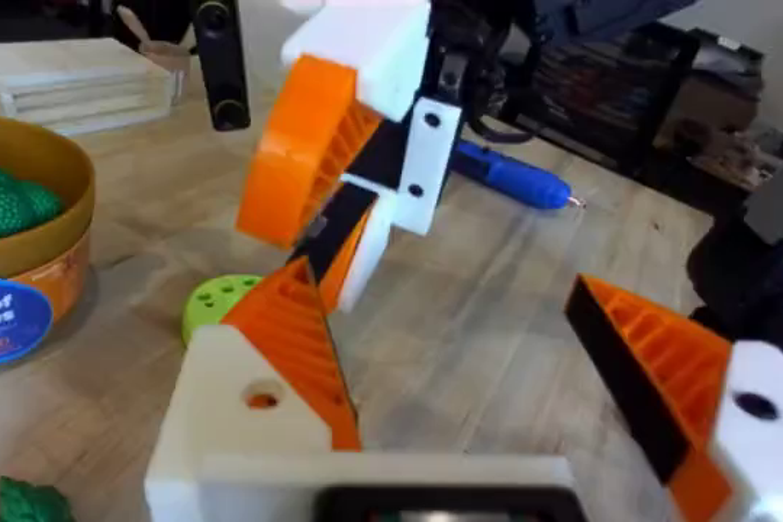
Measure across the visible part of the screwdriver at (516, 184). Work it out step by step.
True size: about 4.5 cm
Edges: (512, 197), (525, 163)
Apparent size = sqrt((525 - 512)^2 + (197 - 163)^2) = 36 px
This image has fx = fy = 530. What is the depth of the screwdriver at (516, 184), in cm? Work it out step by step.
Depth = focal length * true size / apparent size = 530 * 4.5 / 36 = 66.2 cm
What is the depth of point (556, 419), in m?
0.39
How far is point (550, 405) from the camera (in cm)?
40.0
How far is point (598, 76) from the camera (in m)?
1.66
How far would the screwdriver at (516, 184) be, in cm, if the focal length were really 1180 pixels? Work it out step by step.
Depth = focal length * true size / apparent size = 1180 * 4.5 / 36 = 147.5 cm
